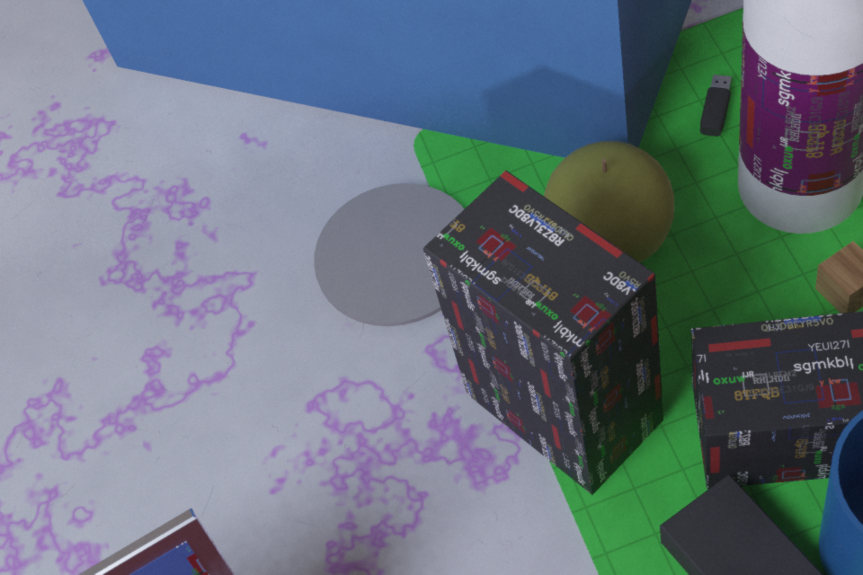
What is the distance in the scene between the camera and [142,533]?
0.856m

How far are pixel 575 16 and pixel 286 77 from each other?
24.0cm

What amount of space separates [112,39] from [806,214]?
1.596ft

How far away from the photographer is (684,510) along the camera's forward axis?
78.0cm

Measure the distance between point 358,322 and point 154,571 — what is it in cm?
29.6

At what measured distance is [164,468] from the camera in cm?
87.6

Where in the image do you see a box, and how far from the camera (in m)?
[550, 328], 0.695 m

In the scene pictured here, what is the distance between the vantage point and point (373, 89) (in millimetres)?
956

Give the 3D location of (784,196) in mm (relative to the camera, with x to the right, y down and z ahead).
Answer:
(207, -54, 860)

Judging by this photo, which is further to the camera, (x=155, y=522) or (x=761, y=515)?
(x=155, y=522)

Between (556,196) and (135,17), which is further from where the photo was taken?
(135,17)

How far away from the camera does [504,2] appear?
2.733ft

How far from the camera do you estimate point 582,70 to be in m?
0.861

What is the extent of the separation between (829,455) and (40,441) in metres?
0.468

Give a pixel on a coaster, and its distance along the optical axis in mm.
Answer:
[383, 253], 923 mm

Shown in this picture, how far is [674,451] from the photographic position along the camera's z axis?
827 mm

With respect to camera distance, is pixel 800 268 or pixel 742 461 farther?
pixel 800 268

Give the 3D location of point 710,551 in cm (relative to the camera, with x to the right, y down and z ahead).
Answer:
(14.6, 13.8, 76.6)

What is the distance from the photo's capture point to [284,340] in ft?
2.984
